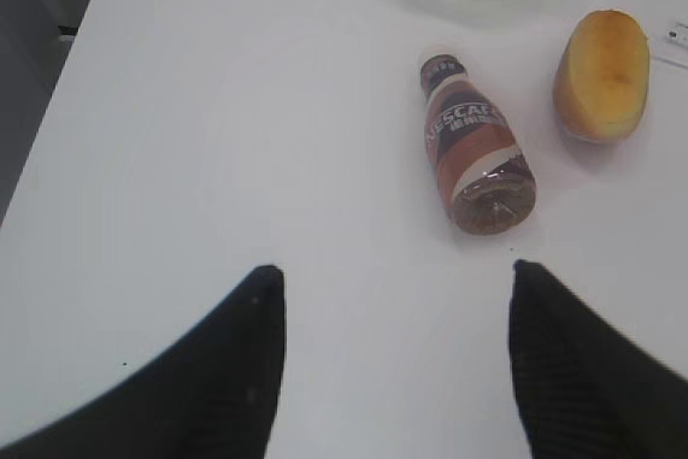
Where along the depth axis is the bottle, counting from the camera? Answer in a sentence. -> I'd say 0.367 meters.
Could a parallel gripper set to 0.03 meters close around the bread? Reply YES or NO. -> NO.
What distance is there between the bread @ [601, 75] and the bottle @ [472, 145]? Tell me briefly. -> Straight line: 0.104 meters.
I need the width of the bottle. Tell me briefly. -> Looks like 0.056 meters.
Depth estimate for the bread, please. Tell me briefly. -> Close to 0.395 meters.
